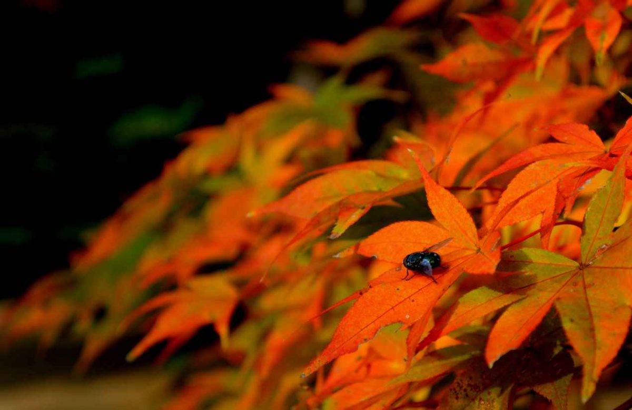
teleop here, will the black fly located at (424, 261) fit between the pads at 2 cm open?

Yes.

